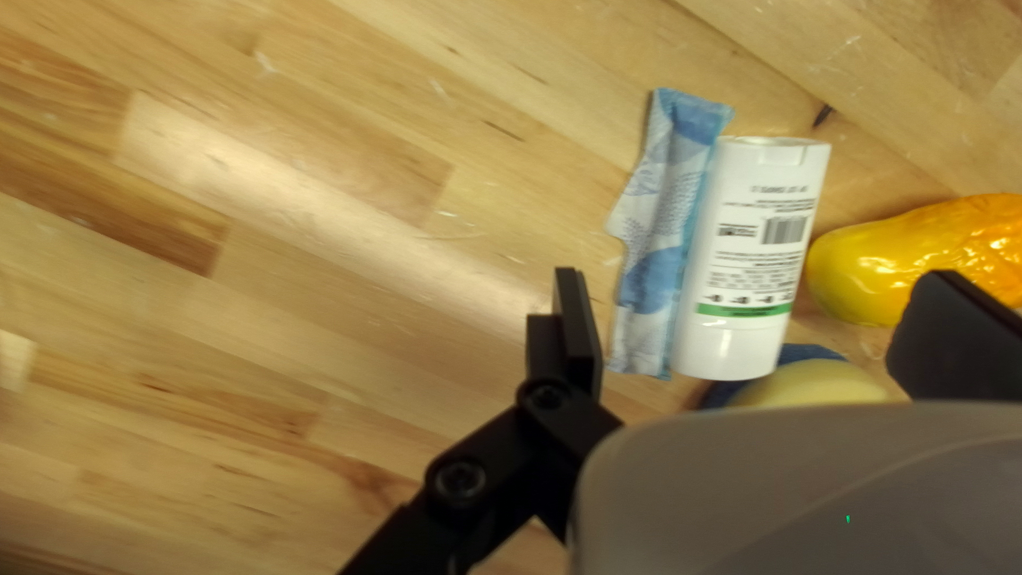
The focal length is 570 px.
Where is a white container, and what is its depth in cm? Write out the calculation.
Pixel: (750, 240)
Edges: (717, 380), (774, 137)
Apparent size = sqrt((774 - 717)^2 + (380 - 137)^2) = 250 px
Physical size: about 11.5 cm
Distance = focal length * physical size / apparent size = 570 * 11.5 / 250 = 26.2 cm
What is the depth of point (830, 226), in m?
0.286
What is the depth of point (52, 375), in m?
0.290
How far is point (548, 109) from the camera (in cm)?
25.4
